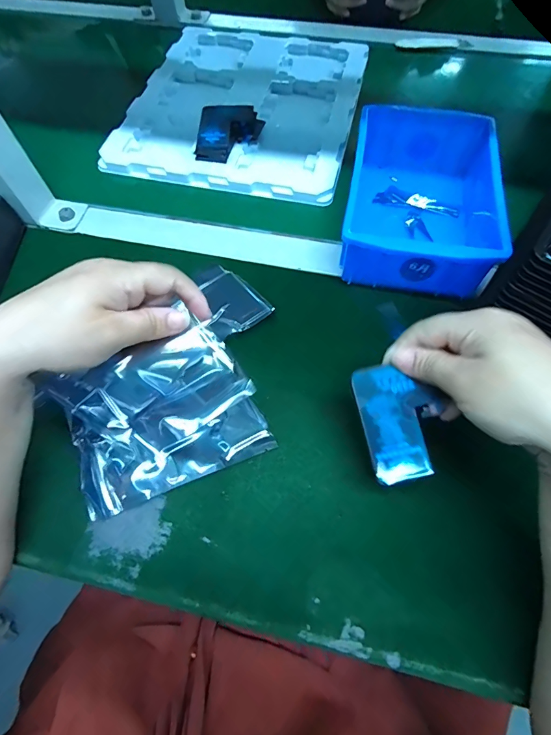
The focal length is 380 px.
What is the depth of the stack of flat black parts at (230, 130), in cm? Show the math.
Edge pixels: (197, 132), (261, 132)
Actual span: about 7.4 cm
Apparent span = 261 - 197 = 64 px
Depth = focal length * actual span / apparent span = 380 * 7.4 / 64 = 43.9 cm
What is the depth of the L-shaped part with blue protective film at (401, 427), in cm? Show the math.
Edge pixels: (391, 365), (391, 486)
Actual span: about 7.9 cm
Apparent span = 486 - 365 = 121 px
Depth = focal length * actual span / apparent span = 380 * 7.9 / 121 = 24.8 cm
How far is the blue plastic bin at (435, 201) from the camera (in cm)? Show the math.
Edge pixels: (427, 108), (427, 294)
Actual span: about 18.1 cm
Apparent span = 294 - 108 = 186 px
Depth = focal length * actual span / apparent span = 380 * 18.1 / 186 = 37.0 cm
